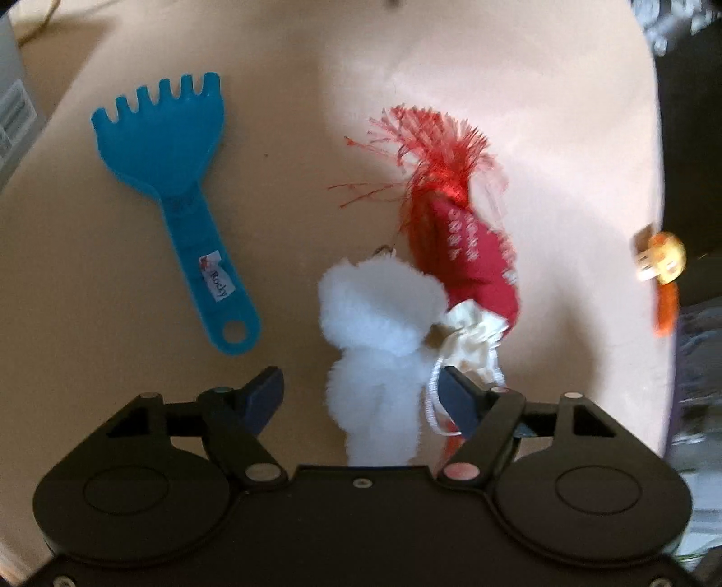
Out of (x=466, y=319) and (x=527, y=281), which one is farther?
(x=527, y=281)

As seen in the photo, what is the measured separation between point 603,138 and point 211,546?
46.8cm

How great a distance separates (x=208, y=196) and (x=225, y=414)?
0.134 meters

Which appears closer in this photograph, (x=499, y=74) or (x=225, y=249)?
(x=225, y=249)

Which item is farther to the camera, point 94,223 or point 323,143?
point 323,143

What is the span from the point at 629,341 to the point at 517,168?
239 millimetres

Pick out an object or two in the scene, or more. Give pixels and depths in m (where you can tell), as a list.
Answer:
- white fluffy plush toy (383, 343)
- blue toy rake (180, 199): 0.158 m
- red drawstring pouch (465, 261): 0.167 m

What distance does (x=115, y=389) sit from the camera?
0.428 feet

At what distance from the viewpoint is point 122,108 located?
149 mm

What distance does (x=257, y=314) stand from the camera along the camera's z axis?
0.166m

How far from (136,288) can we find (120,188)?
0.208ft

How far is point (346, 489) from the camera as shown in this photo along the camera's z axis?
0.056m

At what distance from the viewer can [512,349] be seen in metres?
0.222

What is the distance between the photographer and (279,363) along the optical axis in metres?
0.165

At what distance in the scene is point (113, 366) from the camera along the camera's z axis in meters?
0.132

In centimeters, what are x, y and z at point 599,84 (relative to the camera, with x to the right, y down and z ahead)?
(26.5, -23.9, 24.7)

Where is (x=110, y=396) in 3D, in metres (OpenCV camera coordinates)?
(-0.127, 0.050, 0.128)

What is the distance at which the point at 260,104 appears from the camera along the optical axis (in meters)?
0.192
